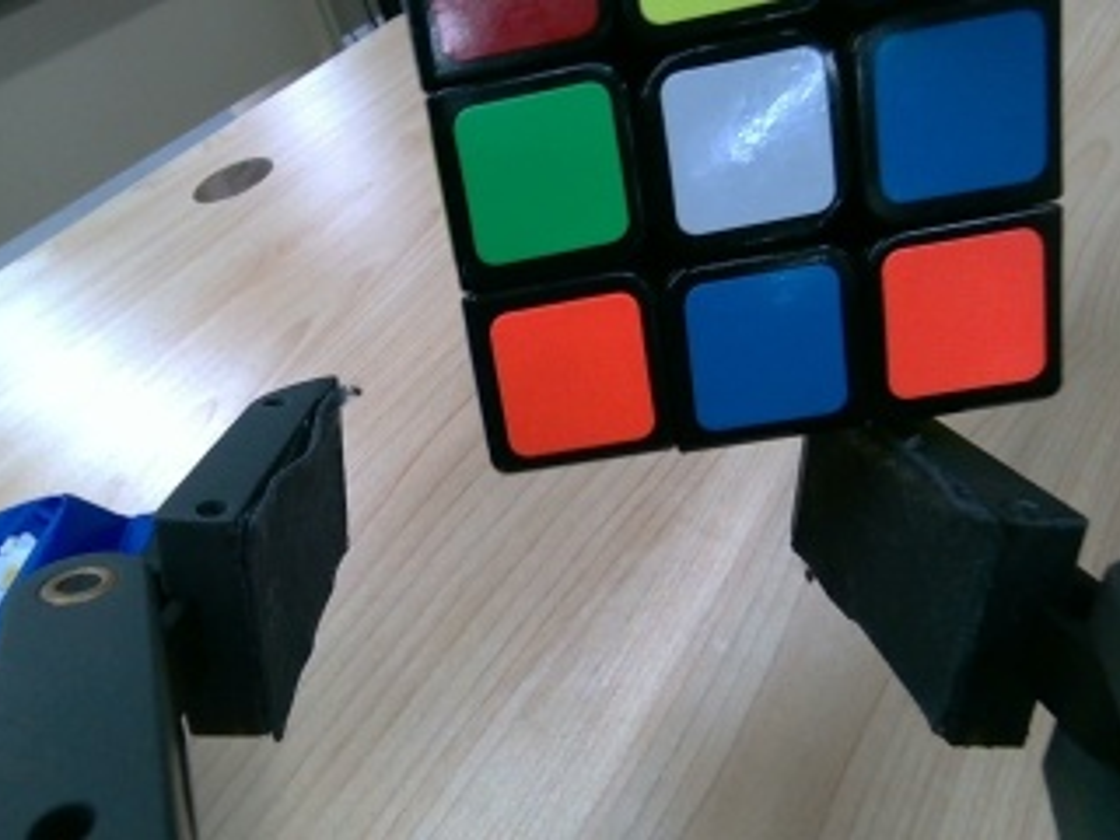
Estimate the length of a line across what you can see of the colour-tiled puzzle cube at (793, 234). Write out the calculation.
Physical span: about 6.3 cm
Opposite edges: (453, 234), (1058, 234)
Apparent span = 1058 - 453 = 605 px
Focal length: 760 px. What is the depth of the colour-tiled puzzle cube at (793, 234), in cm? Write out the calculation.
Depth = focal length * physical span / apparent span = 760 * 6.3 / 605 = 7.9 cm
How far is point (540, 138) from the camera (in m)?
0.08
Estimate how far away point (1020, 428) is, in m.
0.18
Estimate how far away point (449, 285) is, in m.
0.30
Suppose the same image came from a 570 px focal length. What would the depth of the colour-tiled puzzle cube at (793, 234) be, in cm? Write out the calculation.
Depth = focal length * physical span / apparent span = 570 * 6.3 / 605 = 5.9 cm
